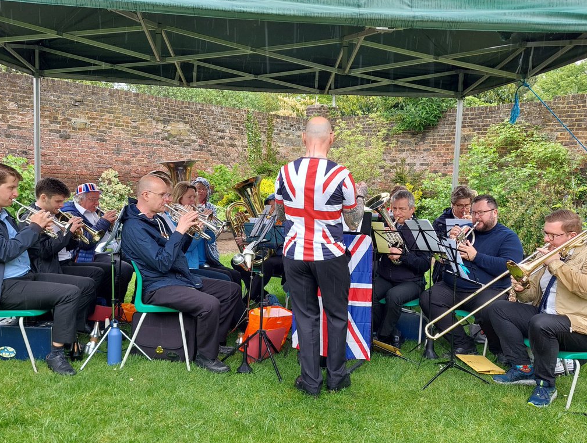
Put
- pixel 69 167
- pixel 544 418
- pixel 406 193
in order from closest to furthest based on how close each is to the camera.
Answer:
pixel 544 418 < pixel 406 193 < pixel 69 167

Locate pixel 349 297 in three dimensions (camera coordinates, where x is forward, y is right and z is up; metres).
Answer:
(4.02, 0.46, -0.64)

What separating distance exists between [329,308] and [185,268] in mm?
1315

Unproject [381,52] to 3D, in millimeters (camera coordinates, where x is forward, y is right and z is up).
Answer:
(5460, 1002, 1927)

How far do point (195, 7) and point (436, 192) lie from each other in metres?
10.4

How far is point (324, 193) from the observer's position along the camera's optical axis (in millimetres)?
3210

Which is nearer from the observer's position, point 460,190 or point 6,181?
point 6,181

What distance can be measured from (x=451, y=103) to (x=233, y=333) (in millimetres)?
10975

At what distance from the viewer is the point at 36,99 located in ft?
18.2

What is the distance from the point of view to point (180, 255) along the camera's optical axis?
13.2 feet

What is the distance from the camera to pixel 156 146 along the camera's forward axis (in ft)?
40.9

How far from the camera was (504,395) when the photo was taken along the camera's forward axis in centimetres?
351

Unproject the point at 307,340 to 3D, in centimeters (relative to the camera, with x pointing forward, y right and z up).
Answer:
(343, 10, -85)

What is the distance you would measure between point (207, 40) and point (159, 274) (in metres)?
2.27

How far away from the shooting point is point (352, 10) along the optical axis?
9.14 ft

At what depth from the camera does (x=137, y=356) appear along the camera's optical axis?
4.06 m

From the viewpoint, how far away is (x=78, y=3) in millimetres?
2659

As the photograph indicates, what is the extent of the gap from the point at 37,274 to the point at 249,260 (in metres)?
1.95

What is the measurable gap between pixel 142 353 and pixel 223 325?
0.71 meters

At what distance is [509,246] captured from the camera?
167 inches

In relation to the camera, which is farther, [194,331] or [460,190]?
[460,190]

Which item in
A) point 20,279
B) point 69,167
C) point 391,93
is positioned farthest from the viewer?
point 69,167
